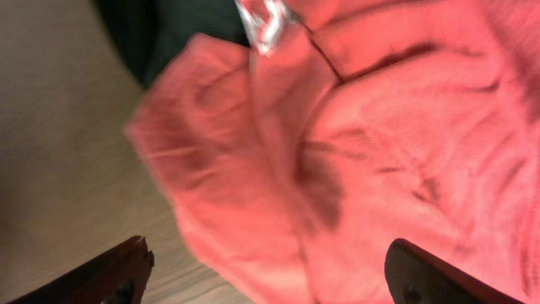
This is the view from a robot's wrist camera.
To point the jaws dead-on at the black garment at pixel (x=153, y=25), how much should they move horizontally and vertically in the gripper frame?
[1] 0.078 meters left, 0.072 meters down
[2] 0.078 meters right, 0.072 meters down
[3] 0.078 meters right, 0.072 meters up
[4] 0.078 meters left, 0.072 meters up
[4]
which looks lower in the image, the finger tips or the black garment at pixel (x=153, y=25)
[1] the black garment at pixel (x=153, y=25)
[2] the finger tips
[2]
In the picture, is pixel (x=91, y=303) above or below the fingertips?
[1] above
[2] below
[2]
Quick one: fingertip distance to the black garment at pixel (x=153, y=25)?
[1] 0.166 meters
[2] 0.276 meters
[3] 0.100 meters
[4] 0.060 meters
[1]
